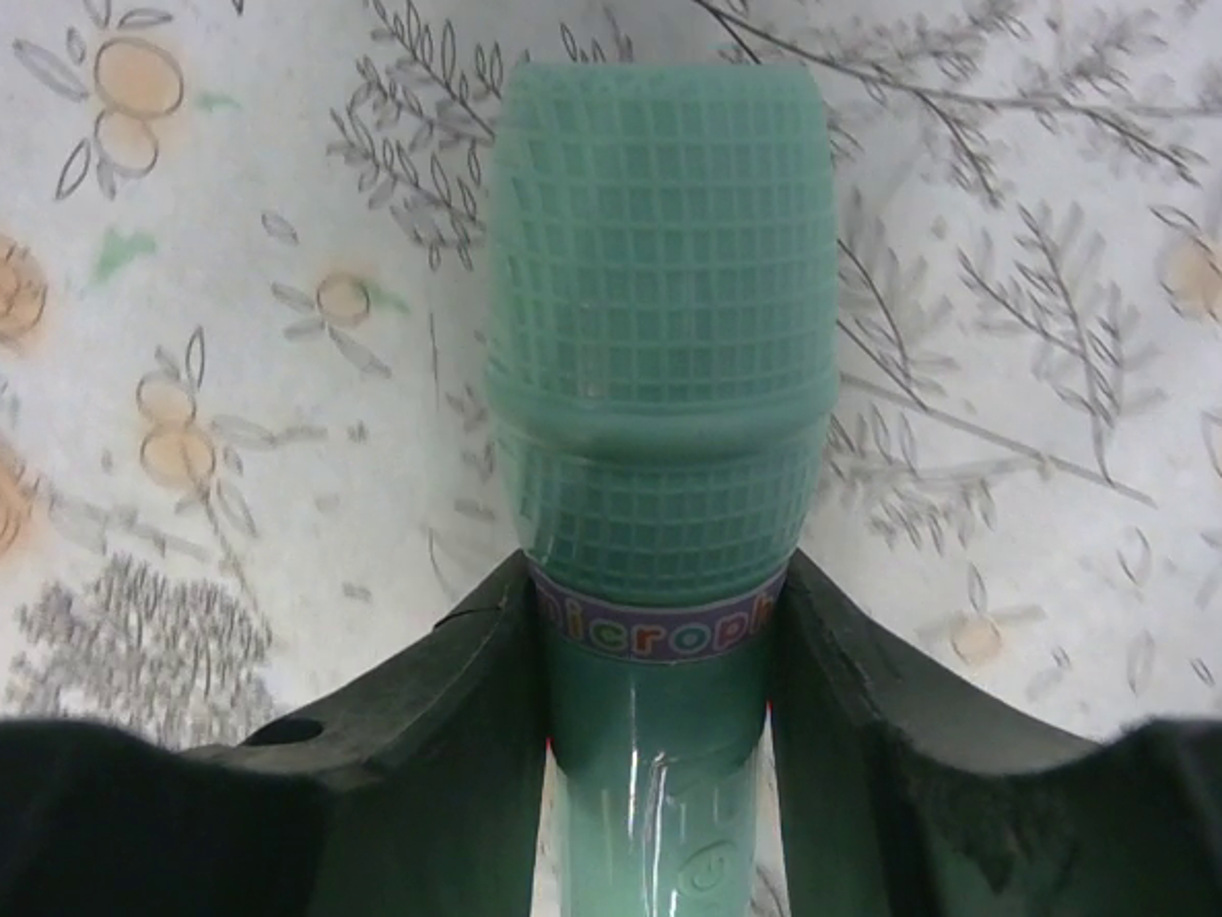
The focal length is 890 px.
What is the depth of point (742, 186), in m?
0.095
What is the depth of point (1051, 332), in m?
0.152
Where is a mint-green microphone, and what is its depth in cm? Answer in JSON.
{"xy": [660, 223], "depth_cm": 9.4}
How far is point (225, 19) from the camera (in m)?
0.131
